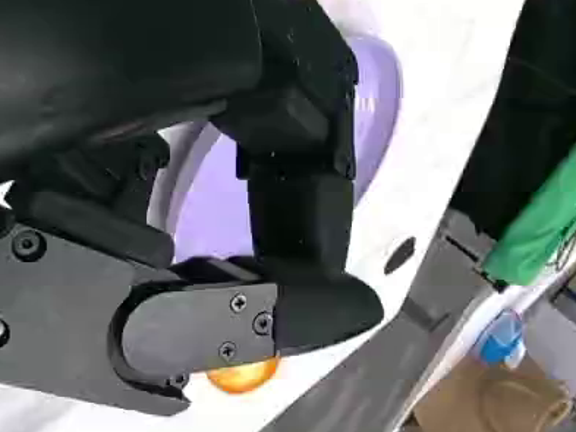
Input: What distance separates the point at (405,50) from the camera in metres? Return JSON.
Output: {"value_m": 0.428}
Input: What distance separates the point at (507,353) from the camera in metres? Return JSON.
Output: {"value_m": 1.302}
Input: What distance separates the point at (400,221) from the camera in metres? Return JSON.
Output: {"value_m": 0.653}
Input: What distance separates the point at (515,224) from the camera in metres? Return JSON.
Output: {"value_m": 0.883}
